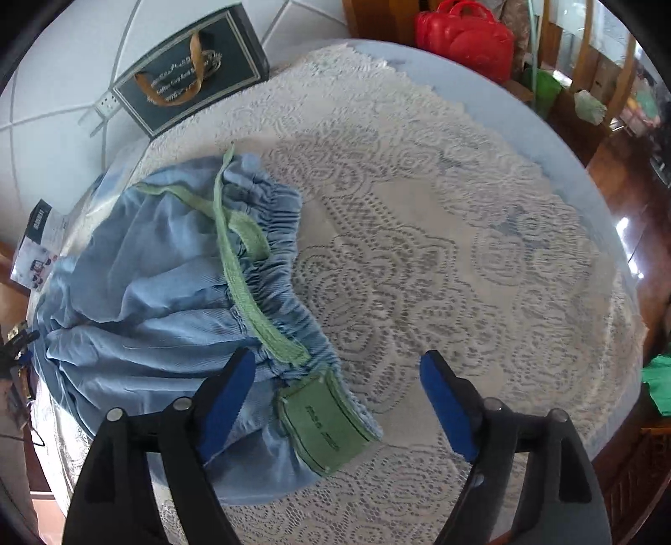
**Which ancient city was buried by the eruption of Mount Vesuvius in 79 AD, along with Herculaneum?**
Pompeii

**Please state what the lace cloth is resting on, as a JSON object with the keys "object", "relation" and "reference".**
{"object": "lace cloth", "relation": "on", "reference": "round table"}

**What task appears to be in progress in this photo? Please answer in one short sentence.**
A two-fingered gripper appears to be handling a garment laid on a table.

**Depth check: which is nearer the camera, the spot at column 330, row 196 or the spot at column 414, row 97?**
The spot at column 330, row 196.

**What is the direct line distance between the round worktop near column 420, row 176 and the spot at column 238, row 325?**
17.9 centimeters.

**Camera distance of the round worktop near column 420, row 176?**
19.4 centimeters.

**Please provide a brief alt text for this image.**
Gripper above blue drawstring clothing on a lace-covered table

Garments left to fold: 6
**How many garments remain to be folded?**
6 garments

